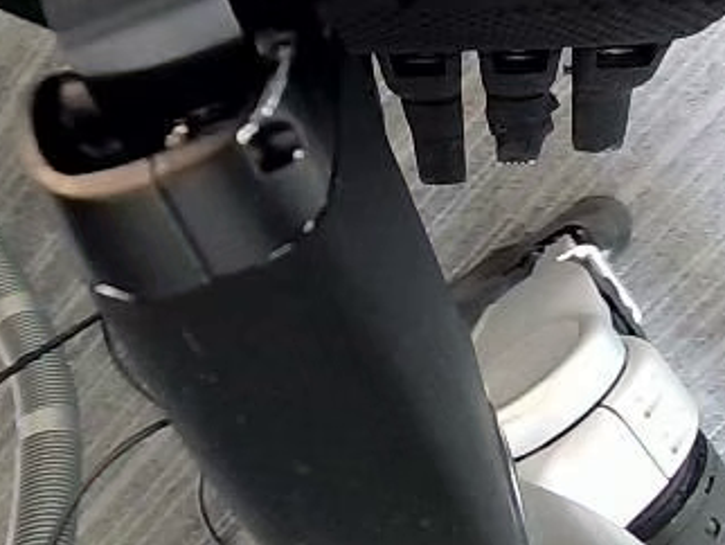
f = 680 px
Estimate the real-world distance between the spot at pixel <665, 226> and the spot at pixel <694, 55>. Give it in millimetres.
149 millimetres.

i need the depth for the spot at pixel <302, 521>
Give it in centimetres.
9 centimetres.

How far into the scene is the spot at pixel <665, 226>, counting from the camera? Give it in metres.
0.58 metres.

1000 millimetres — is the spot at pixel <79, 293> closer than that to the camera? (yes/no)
Yes.

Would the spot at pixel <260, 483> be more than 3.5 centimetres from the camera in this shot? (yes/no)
Yes.

